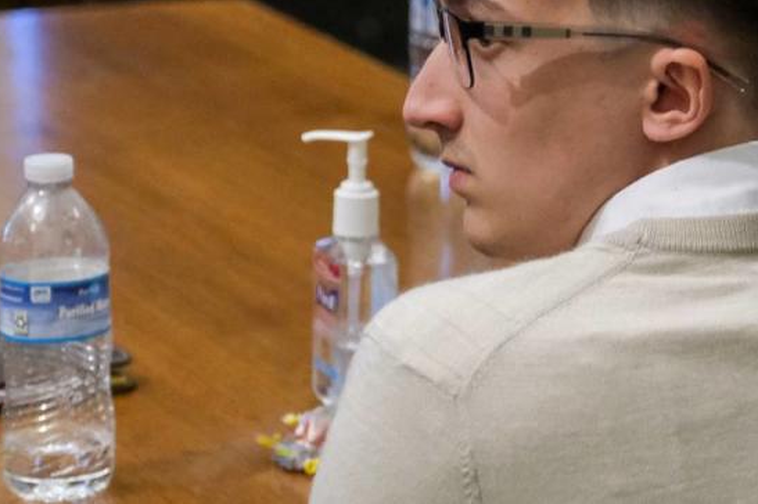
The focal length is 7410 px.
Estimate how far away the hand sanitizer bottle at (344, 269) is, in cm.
420.7
